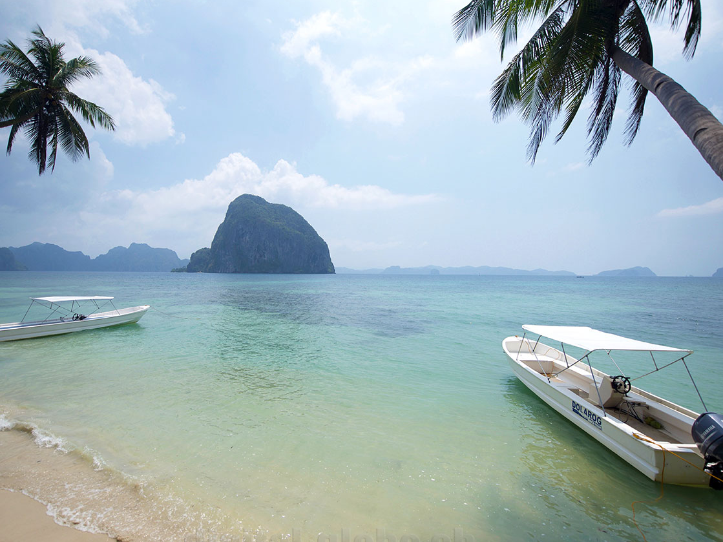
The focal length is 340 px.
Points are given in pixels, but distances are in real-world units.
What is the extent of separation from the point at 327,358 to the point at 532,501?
902 cm

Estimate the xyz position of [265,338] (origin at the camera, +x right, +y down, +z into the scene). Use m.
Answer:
(-5.03, 3.56, 16.90)

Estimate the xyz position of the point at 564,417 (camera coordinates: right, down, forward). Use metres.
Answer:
(4.71, 3.51, 8.08)

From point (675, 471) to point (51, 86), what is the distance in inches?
887

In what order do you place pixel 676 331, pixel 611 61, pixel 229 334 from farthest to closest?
pixel 676 331, pixel 229 334, pixel 611 61

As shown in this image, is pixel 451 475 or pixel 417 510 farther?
pixel 451 475

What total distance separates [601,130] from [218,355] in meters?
14.1

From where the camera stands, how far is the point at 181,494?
4.50 metres

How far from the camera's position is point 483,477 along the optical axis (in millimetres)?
5591

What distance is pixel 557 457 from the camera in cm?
646

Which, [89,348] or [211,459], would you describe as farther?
[89,348]

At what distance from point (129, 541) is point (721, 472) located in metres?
8.02

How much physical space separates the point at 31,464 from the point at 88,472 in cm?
101

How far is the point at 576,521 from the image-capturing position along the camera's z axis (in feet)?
15.5

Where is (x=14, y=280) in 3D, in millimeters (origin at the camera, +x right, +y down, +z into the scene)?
(-81247, 2525, 73656)

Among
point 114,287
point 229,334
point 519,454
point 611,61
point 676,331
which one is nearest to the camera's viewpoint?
point 519,454

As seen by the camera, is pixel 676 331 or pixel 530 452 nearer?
pixel 530 452

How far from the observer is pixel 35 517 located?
375cm

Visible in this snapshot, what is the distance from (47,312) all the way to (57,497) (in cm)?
3013

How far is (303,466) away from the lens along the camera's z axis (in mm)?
5498

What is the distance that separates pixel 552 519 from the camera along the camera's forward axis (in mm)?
4719

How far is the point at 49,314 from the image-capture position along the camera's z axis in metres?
24.2

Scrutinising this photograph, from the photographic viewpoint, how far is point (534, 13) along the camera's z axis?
24.4ft
